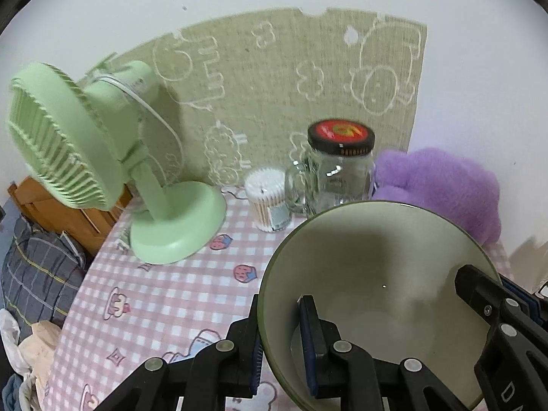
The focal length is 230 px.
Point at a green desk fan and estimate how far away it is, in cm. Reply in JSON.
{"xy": [89, 165], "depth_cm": 13.3}
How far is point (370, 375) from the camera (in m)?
0.060
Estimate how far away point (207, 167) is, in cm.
37.9
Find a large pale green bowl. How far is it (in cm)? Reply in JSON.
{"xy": [378, 279], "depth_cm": 14.7}
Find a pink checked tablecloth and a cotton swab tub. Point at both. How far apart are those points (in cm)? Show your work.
Pink checked tablecloth: at (157, 298), depth ≈ 26.8 cm
Cotton swab tub: at (267, 199), depth ≈ 27.7 cm
Difference across the image ≈ 19.1 cm
Depth difference = 27.7 - 26.8 = 0.9 cm
Distance = √(difference across the image² + depth difference²) = √(19.1² + 0.9²) = 19.1 cm
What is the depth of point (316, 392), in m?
0.065
